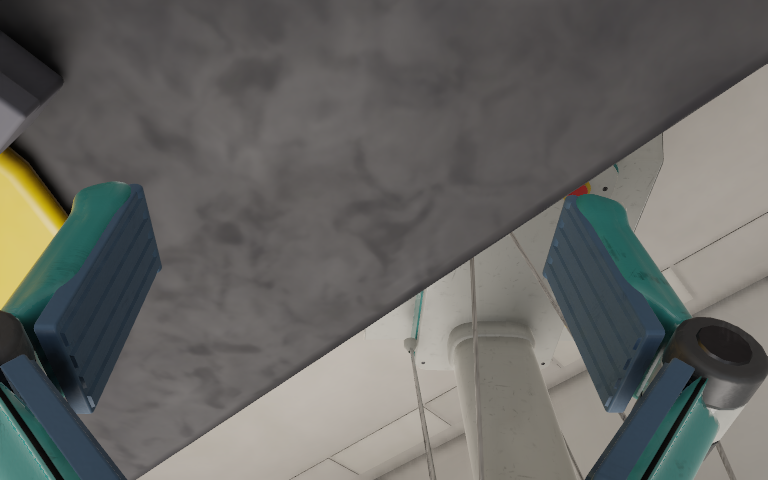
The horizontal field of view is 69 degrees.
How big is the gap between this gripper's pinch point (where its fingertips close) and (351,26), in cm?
12.7

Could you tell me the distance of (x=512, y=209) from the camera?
290 millimetres

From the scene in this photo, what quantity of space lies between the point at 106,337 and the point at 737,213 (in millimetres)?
1414

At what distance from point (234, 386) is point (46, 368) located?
278mm

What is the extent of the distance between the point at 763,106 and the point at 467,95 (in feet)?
3.63

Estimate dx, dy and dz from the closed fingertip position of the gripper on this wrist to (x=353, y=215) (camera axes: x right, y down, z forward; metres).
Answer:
(-0.009, -0.010, 0.152)

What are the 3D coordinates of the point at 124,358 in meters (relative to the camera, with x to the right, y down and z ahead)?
(-0.160, 0.073, 0.346)

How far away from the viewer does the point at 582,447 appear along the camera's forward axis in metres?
1.43

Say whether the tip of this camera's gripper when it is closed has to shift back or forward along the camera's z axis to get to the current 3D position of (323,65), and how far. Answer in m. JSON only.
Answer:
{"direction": "forward", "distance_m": 0.103}

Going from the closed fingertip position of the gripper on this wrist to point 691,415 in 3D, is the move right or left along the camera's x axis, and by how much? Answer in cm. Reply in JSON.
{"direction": "right", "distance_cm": 5.5}

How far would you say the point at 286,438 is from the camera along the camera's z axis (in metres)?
1.69

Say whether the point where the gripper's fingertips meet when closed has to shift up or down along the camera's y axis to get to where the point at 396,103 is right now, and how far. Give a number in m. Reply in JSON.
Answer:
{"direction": "up", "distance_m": 0.059}

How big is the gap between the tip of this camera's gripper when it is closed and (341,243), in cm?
16.3

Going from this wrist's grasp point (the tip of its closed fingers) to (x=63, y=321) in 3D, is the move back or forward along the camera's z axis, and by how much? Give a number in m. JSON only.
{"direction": "back", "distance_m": 0.043}

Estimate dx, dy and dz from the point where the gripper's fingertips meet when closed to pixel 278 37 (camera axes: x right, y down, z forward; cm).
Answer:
(-3.7, -8.1, 9.5)

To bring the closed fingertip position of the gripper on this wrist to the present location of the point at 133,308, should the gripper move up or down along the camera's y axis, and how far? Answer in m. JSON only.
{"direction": "down", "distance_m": 0.017}

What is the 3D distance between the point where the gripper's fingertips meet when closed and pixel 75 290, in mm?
62

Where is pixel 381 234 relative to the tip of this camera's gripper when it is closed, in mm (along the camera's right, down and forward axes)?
(5, 0, 160)

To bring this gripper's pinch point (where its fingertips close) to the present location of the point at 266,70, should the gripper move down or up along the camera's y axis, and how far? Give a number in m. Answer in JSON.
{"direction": "up", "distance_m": 0.070}

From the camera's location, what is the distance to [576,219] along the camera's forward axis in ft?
0.41
